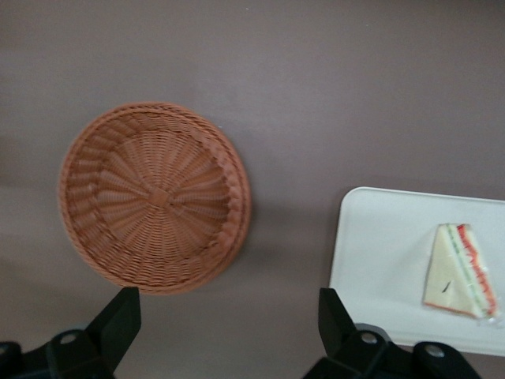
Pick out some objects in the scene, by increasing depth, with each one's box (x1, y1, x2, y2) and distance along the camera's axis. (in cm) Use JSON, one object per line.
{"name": "brown wicker basket", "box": [59, 103, 251, 295], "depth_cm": 49.6}
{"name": "white tray", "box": [330, 187, 505, 356], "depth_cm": 50.6}

